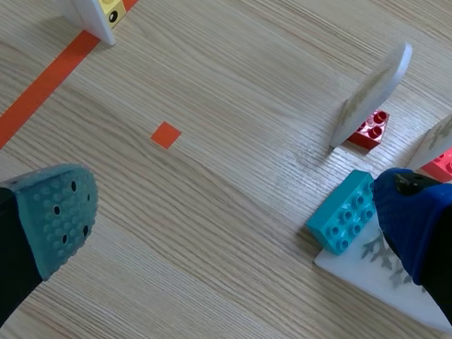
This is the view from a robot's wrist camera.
Question: How wide is the teal brick, for grasping purposes, in cm? Round it.
Answer: Around 4 centimeters across.

